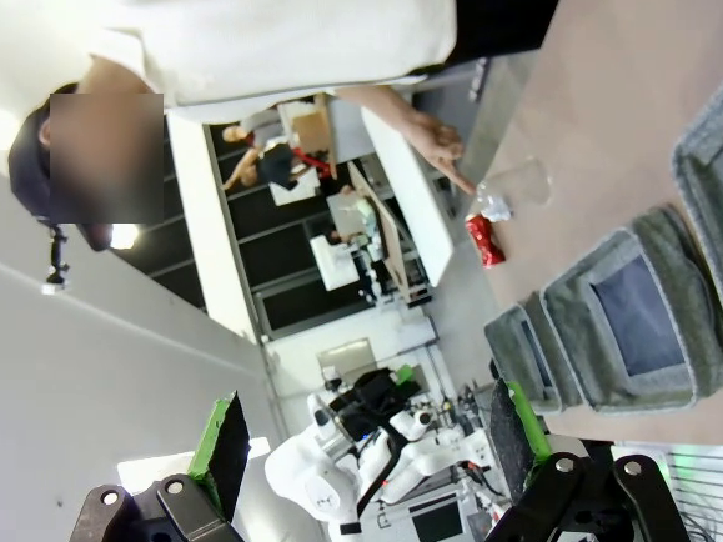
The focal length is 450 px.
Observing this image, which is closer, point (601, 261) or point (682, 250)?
point (682, 250)

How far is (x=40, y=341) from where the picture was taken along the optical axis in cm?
176.9

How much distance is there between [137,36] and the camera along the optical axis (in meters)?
0.524

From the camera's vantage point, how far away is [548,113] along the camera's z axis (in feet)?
2.079

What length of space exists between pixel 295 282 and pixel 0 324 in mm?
4133

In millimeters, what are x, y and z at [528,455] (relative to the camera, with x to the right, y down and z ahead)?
(45, 49, 110)

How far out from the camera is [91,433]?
1909mm

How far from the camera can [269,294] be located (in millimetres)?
5532

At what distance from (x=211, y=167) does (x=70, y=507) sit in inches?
174.40

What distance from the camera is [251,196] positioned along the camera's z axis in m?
5.551

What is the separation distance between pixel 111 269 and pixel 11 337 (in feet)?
3.863

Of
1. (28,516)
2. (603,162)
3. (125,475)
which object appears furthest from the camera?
(125,475)

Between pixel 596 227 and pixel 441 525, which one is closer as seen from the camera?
pixel 596 227

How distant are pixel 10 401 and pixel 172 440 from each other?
1.422 metres

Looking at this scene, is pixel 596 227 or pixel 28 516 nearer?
pixel 596 227

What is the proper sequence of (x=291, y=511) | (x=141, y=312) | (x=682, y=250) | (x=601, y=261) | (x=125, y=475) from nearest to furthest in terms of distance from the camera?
1. (x=682, y=250)
2. (x=601, y=261)
3. (x=125, y=475)
4. (x=141, y=312)
5. (x=291, y=511)

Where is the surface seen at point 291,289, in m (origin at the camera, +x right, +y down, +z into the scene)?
(-0.859, 0.221, 5.594)

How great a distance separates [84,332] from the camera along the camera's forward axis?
216.3 cm

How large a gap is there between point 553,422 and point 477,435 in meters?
1.438

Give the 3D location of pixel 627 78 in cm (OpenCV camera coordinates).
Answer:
(30.9, -22.5, 43.6)

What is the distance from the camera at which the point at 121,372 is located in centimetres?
241.3

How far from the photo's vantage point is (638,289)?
21.42 inches

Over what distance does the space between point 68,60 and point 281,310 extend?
12.235ft
